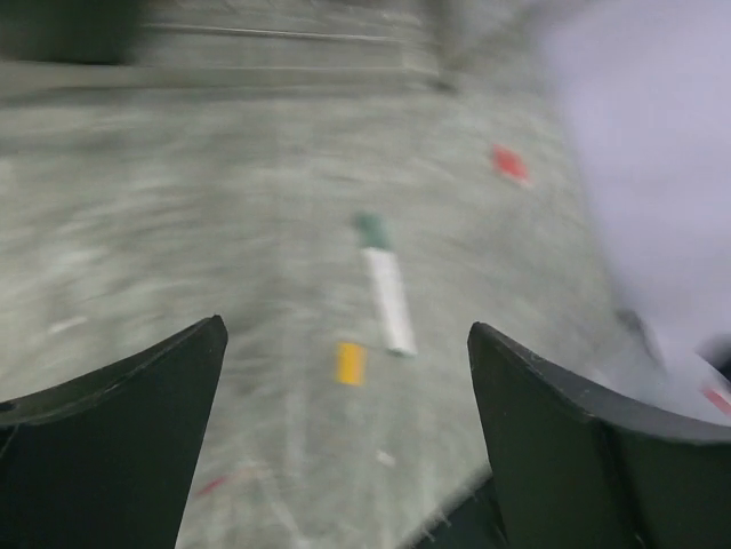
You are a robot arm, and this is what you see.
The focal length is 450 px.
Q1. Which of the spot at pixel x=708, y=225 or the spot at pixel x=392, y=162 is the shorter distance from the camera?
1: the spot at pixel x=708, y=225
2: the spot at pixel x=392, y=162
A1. 2

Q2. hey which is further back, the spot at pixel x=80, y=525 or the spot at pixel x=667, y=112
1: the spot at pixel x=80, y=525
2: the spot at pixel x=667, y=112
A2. 2

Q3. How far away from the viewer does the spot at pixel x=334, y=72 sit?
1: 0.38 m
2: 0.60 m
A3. 1

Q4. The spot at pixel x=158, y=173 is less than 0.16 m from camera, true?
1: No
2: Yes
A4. 1

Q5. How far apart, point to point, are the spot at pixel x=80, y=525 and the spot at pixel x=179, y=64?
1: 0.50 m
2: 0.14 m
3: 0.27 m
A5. 3

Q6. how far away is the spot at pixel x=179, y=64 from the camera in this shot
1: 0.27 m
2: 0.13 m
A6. 1

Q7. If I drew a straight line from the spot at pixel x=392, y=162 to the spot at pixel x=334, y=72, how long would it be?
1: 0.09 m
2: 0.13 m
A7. 1

